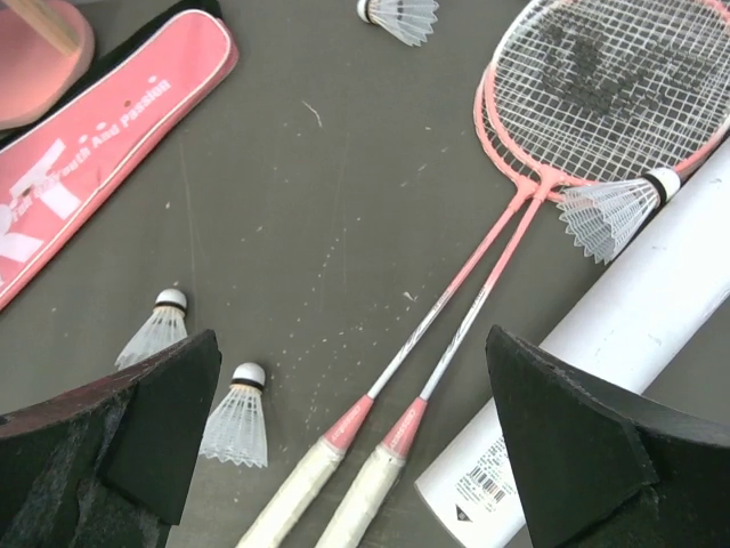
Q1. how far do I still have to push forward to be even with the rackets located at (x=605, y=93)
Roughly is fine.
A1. 28 cm

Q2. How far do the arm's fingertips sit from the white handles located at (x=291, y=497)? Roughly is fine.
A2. 24 cm

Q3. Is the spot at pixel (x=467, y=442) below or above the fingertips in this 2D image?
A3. below

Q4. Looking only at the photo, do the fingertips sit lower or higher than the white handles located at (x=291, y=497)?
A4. higher

